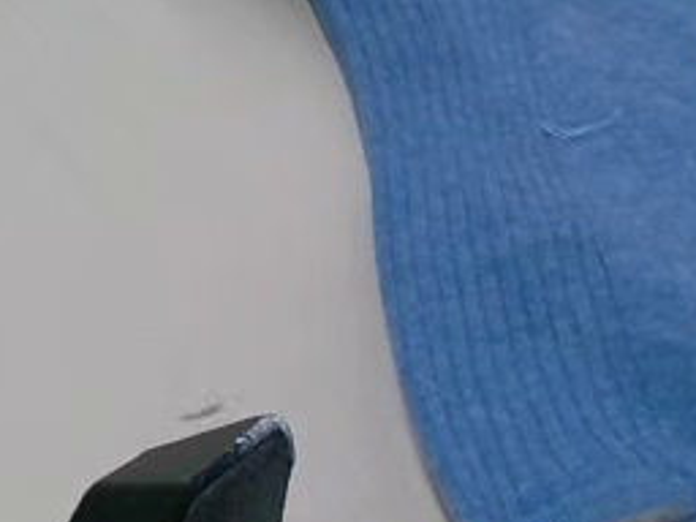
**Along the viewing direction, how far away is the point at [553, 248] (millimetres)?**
176

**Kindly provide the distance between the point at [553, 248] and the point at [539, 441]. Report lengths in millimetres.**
37

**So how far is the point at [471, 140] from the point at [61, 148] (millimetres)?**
70

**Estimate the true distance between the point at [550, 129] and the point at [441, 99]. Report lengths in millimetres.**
21

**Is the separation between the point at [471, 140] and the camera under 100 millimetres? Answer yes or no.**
no

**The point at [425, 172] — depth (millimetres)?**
184

